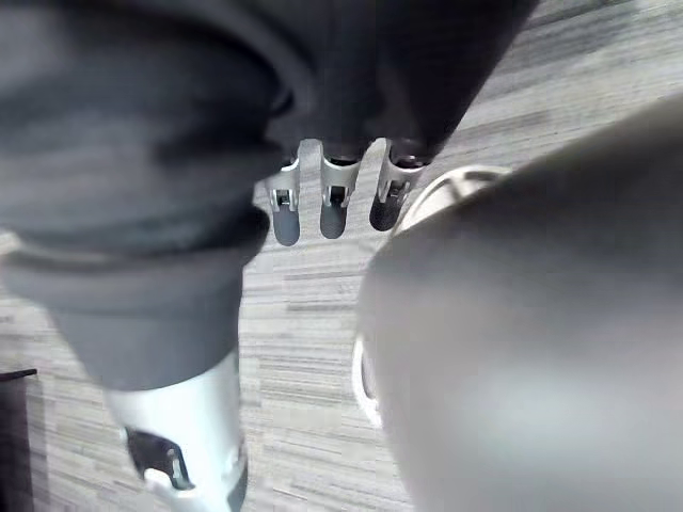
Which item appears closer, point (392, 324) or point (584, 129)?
point (392, 324)

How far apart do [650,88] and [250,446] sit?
3.252 feet

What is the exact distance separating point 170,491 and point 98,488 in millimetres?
1414

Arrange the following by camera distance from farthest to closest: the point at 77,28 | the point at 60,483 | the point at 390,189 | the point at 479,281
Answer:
1. the point at 60,483
2. the point at 390,189
3. the point at 479,281
4. the point at 77,28

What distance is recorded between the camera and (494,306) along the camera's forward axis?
81mm

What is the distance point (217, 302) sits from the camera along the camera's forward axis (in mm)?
62

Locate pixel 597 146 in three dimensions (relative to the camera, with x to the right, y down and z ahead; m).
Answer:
(0.068, -0.031, 0.082)

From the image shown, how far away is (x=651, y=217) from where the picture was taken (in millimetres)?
61

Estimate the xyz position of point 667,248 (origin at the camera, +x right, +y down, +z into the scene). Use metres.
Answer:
(0.061, -0.004, 0.057)

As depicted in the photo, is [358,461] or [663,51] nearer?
[663,51]

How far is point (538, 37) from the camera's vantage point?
1.621ft

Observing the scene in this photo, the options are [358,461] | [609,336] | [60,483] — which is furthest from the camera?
[60,483]

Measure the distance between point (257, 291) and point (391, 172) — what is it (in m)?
0.67

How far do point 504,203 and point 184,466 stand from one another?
0.369ft

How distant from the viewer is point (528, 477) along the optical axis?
74mm

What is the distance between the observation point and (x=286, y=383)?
2.361 feet

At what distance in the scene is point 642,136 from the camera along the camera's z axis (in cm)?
7.3

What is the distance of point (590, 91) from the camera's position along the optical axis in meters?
0.47

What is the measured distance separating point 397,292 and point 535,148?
1.707 feet

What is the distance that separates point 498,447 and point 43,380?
5.581 ft

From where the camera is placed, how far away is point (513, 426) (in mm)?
75

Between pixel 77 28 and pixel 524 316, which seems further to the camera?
pixel 524 316

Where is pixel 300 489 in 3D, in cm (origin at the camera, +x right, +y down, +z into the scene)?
(-6.9, 48.6, 70.5)
